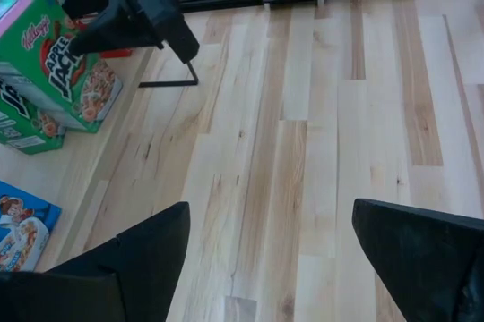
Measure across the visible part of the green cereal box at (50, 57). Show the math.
Real size ≈ 8.0 cm
Opposite edges: (22, 94), (75, 25)
Size in the image = √((75 - 22)² + (94 - 25)²) = 87 px
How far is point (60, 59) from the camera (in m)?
0.263
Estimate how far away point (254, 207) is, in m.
0.402
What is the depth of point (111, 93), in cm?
32.8
